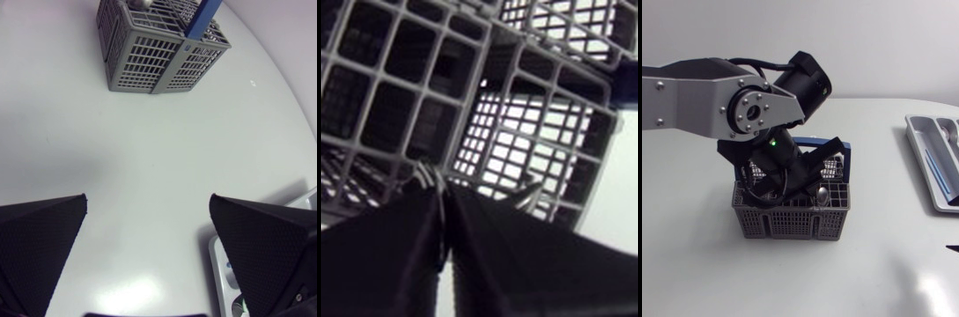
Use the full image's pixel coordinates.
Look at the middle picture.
depth excess of the surface at 608,96 over the surface at 456,102: 31mm
3D distance between the surface at 608,96 and the surface at 456,102: 65mm
the surface at 389,217 or the surface at 496,18 farther away: the surface at 496,18
